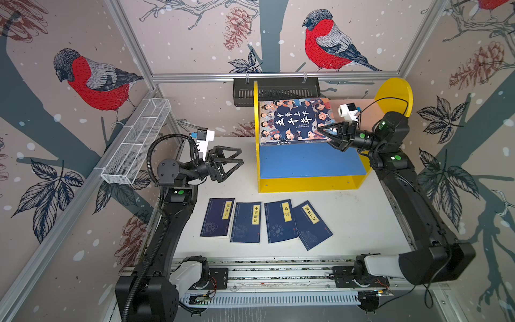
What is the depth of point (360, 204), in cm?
94.6
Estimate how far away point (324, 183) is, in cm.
100.1
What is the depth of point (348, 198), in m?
0.97
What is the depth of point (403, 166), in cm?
50.3
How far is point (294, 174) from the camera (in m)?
0.89
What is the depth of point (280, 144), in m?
0.61
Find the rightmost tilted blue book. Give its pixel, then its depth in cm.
(310, 227), 85.8 cm
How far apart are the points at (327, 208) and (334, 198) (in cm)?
7.6
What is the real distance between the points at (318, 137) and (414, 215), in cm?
29.8
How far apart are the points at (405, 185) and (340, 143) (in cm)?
18.7
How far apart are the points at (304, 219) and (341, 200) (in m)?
0.22
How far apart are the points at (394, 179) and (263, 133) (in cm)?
37.7
